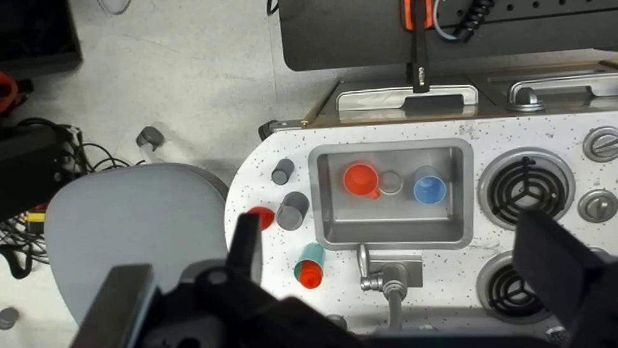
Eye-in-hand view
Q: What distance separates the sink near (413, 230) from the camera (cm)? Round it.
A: The depth is 82 centimetres.
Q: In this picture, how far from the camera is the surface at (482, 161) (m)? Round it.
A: Around 0.71 metres.
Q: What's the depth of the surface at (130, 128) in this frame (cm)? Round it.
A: 153 centimetres.
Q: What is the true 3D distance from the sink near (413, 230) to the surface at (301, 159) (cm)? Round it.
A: 24 centimetres
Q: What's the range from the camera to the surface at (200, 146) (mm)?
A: 1510 millimetres.
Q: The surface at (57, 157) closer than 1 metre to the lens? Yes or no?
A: No.
